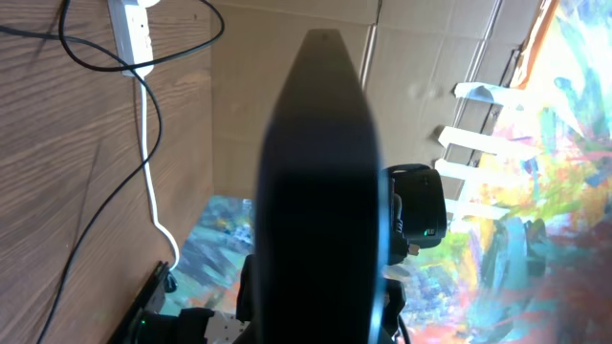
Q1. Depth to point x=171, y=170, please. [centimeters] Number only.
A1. 70.0

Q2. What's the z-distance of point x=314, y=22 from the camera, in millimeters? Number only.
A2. 831

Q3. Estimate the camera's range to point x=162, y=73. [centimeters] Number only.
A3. 59.7

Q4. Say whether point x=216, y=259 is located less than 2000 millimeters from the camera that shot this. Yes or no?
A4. Yes.

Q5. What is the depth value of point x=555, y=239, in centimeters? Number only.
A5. 113.2

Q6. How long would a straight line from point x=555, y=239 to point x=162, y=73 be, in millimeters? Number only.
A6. 1380

